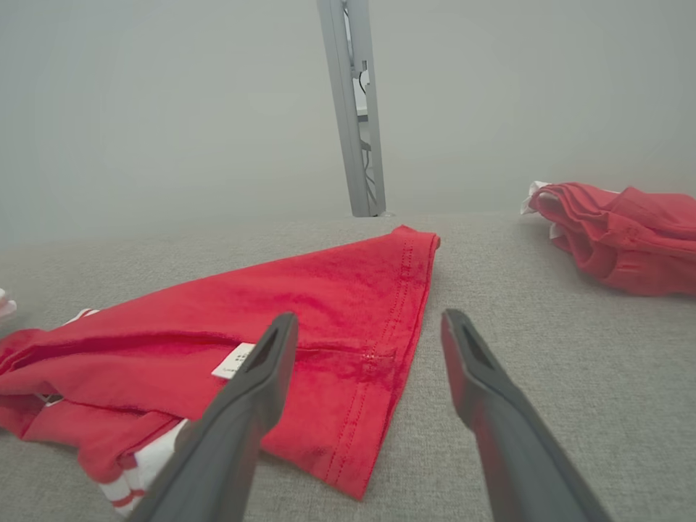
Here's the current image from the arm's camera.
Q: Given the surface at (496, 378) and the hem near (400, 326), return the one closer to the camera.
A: The surface at (496, 378)
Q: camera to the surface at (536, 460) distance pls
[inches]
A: 2.4 in
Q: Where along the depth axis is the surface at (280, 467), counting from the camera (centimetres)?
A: 16.3 cm
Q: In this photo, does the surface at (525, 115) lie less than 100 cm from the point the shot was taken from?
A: Yes
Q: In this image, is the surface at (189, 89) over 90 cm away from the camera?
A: No
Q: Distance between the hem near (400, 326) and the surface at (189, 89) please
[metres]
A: 0.626 m
